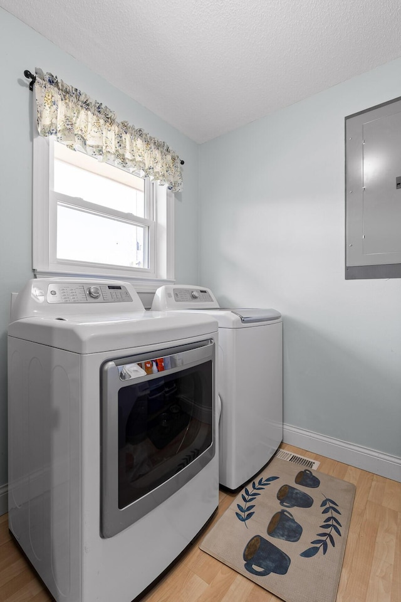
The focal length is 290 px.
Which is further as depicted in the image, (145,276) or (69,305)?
(145,276)

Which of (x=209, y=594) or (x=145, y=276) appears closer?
(x=209, y=594)

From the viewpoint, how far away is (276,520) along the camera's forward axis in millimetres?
1354

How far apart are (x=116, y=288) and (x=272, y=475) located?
1.42 meters

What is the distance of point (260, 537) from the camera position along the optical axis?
1.26 meters

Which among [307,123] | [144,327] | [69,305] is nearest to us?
[144,327]

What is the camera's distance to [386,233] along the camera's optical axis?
172 cm

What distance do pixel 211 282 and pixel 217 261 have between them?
0.20m

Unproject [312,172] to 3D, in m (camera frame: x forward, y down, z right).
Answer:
(2.00, -0.88, 0.77)

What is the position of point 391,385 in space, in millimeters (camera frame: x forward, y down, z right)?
(1709, 499, 1121)

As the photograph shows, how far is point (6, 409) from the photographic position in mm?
1430

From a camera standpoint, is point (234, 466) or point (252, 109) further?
point (252, 109)

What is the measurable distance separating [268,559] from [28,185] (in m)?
2.03

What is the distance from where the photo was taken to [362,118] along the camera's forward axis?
180 cm

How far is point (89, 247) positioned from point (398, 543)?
2221mm

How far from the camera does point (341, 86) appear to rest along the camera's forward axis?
1.88 m

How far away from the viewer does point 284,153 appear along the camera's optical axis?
2.13m

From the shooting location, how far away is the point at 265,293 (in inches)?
87.4

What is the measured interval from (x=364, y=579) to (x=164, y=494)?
816 mm

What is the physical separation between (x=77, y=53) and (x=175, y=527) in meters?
2.42

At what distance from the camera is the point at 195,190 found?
2.67 metres

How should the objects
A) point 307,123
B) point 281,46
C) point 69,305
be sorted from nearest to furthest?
point 69,305 < point 281,46 < point 307,123

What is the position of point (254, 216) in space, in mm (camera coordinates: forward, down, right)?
(2293, -664, 422)
